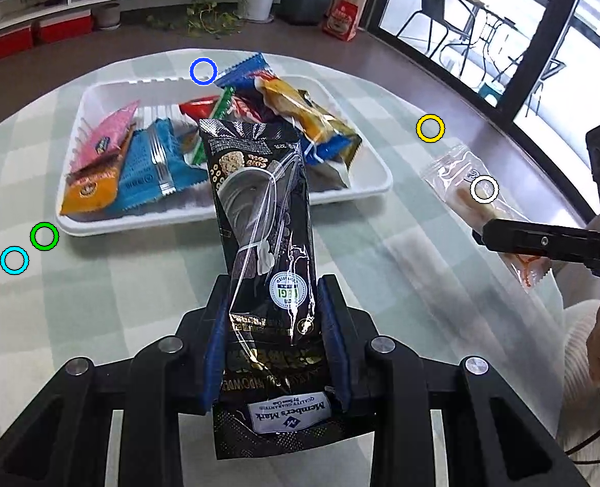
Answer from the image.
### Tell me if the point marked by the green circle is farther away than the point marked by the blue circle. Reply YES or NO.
NO

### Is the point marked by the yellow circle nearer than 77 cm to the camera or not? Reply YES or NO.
YES

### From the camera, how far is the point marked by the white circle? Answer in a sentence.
The picture puts the point marked by the white circle at a depth of 18.4 cm.

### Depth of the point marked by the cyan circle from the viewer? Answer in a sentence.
The depth of the point marked by the cyan circle is 17.5 cm.

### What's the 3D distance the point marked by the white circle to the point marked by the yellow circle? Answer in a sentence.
The 3D distance between the point marked by the white circle and the point marked by the yellow circle comes to 32.3 cm.

